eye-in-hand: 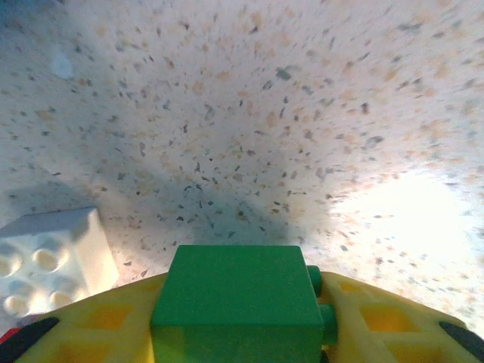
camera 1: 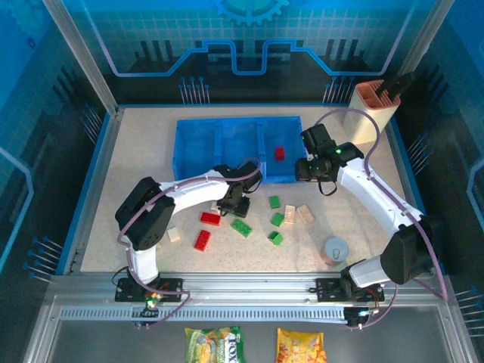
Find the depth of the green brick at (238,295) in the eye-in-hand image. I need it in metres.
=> 0.074 m
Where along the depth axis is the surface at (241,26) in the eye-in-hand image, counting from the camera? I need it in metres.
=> 0.090 m
